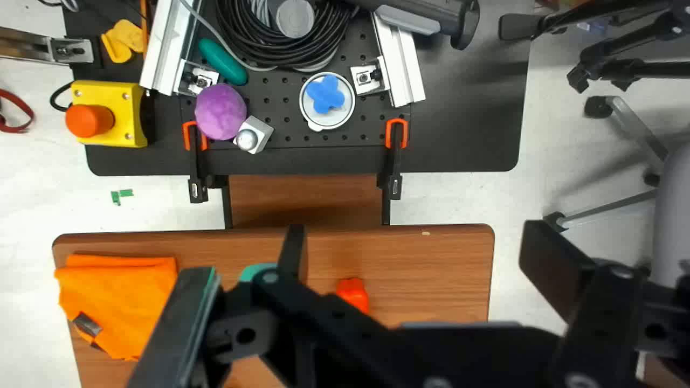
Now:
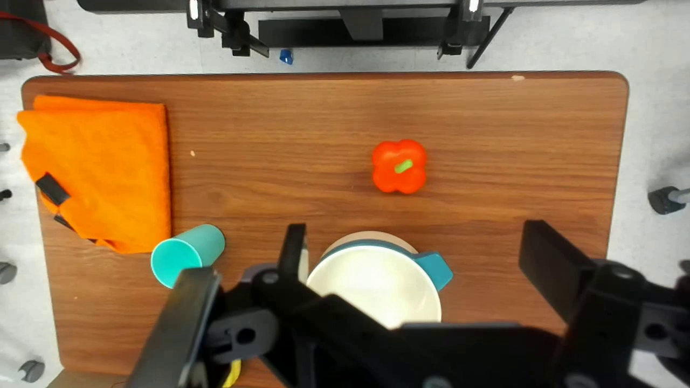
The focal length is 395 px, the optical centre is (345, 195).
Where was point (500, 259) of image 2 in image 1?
hidden
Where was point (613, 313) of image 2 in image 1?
on the gripper
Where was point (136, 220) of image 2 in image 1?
hidden
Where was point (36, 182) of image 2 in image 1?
[73, 320]
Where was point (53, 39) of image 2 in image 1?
[0, 96]
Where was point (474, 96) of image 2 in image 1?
[398, 245]
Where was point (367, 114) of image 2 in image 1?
[326, 258]
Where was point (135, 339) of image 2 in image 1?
out of view
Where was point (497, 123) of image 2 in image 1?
[413, 261]
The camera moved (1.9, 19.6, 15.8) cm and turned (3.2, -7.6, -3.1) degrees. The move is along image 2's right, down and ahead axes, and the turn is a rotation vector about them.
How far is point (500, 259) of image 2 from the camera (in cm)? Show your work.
Match in image 1: hidden, so can't triangulate
Estimated depth ~ 39.0 cm
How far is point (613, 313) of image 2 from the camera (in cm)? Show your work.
Match in image 1: it moves with the camera, so can't triangulate
Estimated depth ~ 9.1 cm
